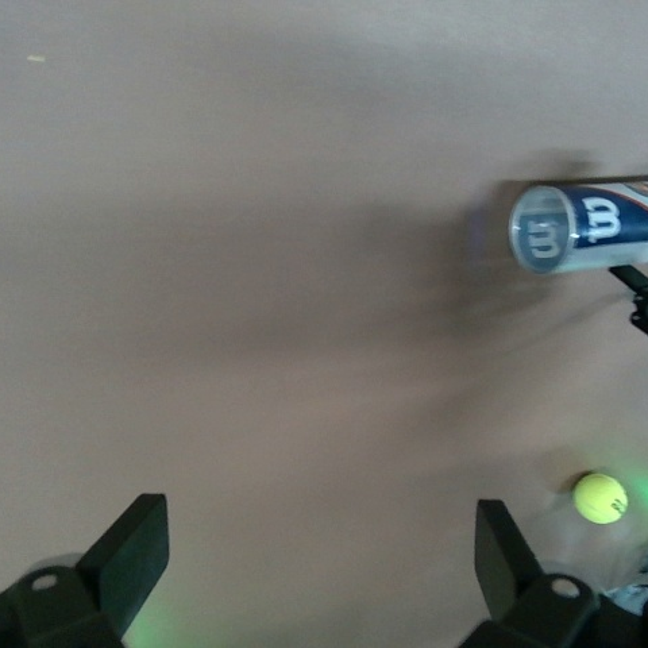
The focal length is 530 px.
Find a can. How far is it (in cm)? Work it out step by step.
Position in the image: (569, 228)
Endpoints: (599, 184), (606, 266)
Apparent span = √((606 − 599)² + (266 − 184)²) = 82 px
Actual span ≈ 6.4 cm
Depth = focal length × actual span ÷ apparent span = 530 × 6.4 ÷ 82 = 41.4 cm
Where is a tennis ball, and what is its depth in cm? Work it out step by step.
Position in the image: (598, 493)
Endpoints: (584, 514), (617, 481)
Apparent span = √((617 − 584)² + (514 − 481)²) = 47 px
Actual span ≈ 6.5 cm
Depth = focal length × actual span ÷ apparent span = 530 × 6.5 ÷ 47 = 73.3 cm
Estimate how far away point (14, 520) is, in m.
0.44
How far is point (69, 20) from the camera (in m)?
0.29
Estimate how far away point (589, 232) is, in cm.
38.6
